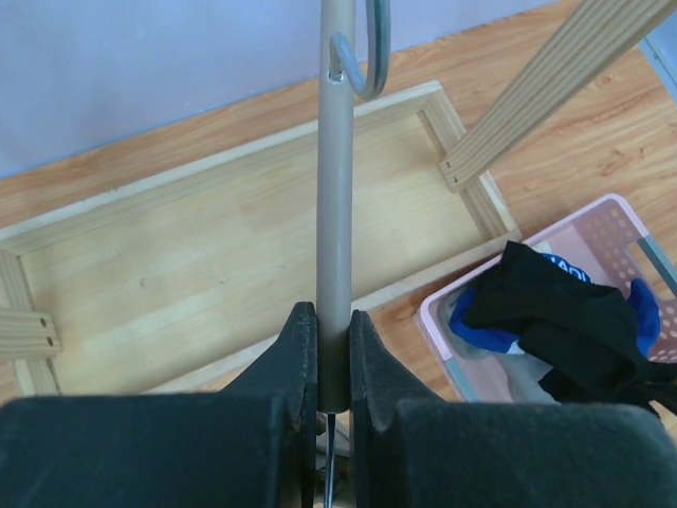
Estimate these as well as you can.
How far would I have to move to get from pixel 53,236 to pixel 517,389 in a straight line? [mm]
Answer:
Somewhere around 563 millimetres.
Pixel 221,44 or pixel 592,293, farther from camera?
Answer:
Pixel 221,44 is more distant.
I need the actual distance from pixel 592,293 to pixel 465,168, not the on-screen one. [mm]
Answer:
I'd say 205 millimetres.
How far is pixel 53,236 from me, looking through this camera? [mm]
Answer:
Depth: 518 millimetres.
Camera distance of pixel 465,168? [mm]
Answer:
Somewhere near 552 millimetres.
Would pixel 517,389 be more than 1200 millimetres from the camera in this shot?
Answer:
No
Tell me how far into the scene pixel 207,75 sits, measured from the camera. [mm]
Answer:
544 millimetres.
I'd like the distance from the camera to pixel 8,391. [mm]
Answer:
Around 491 millimetres.
